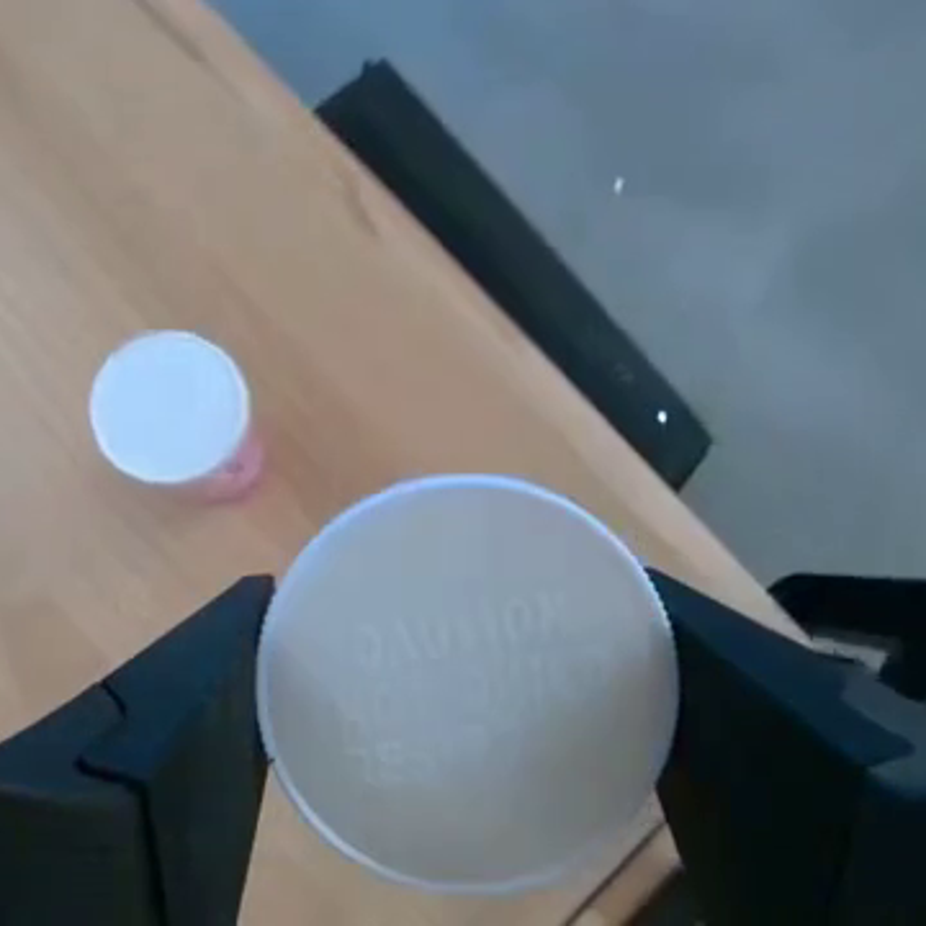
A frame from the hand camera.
> Flicking between left and right images of a stereo camera here, which would appear to jump more: the white cap at column 469, row 675 or the pink bottle at column 171, row 410?
The white cap
> With the camera turned upside down around its lens axis, which side of the white cap at column 469, row 675 would the pink bottle at column 171, row 410 be on, left or right?
Right
> Measured horizontally, which is nearer the right border of the photo: the pink bottle at column 171, row 410 or the white cap at column 469, row 675?
The white cap
> If the white cap at column 469, row 675 and the pink bottle at column 171, row 410 were towed in a line straight toward the camera, would the pink bottle at column 171, row 410 be in front?
No
